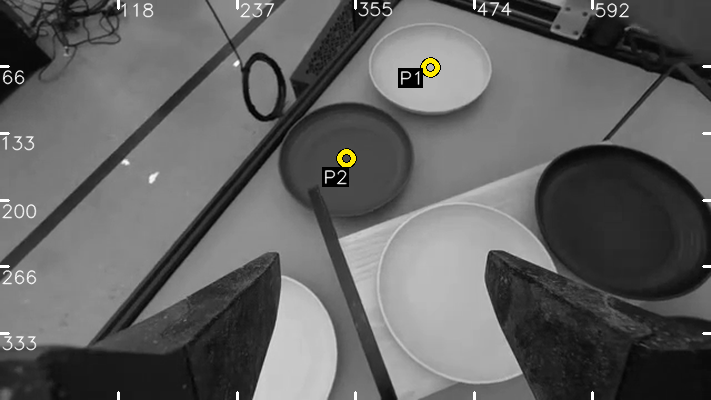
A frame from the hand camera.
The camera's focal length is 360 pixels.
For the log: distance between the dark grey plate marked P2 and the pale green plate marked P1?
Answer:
roughly 22.9 cm
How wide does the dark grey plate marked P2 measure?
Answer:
roughly 19.6 cm
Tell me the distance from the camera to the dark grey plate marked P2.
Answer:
roughly 54.1 cm
